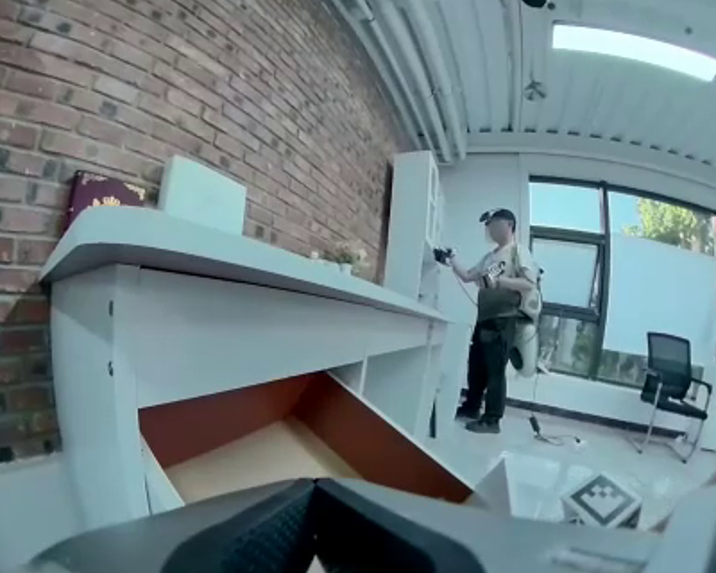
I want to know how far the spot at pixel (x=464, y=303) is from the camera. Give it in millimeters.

approx. 2695 millimetres

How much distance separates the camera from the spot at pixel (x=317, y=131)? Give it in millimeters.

approx. 1195 millimetres

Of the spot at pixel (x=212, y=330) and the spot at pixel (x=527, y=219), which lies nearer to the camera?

the spot at pixel (x=212, y=330)

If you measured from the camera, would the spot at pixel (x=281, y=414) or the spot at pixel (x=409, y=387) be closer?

the spot at pixel (x=281, y=414)

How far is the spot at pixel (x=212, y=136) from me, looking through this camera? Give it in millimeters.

approx. 702 millimetres

